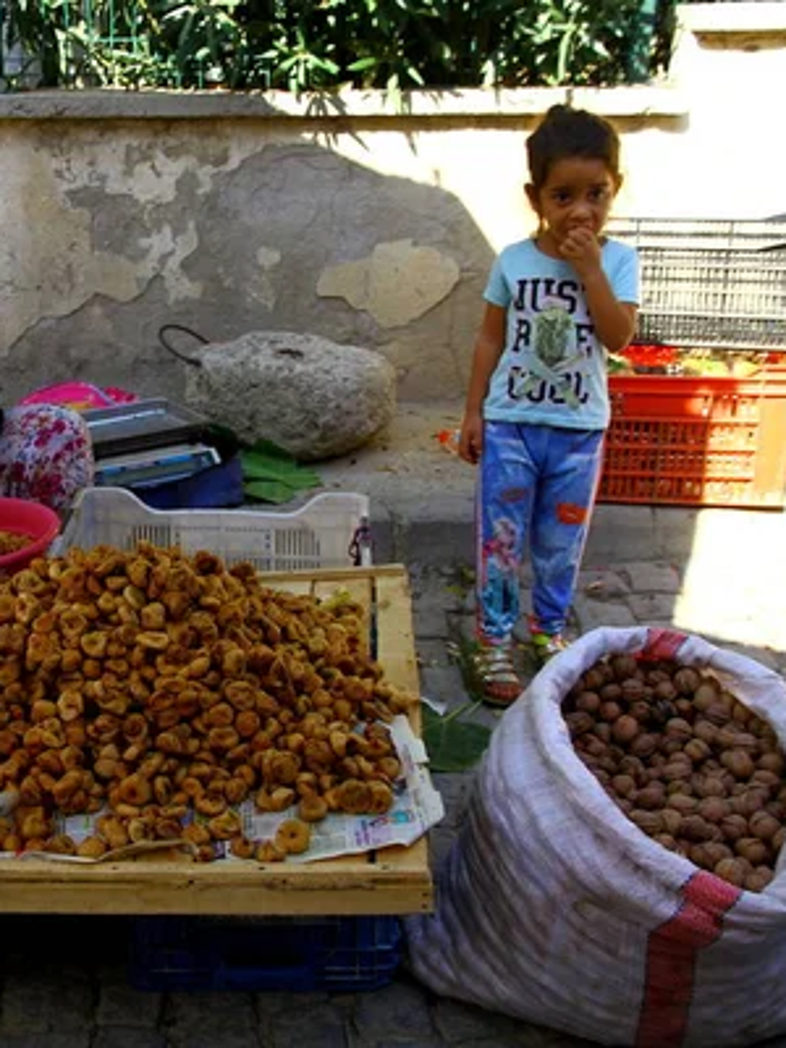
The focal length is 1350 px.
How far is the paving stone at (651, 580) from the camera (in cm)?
467.2
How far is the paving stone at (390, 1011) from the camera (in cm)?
260.7
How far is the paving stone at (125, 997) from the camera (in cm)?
265.4
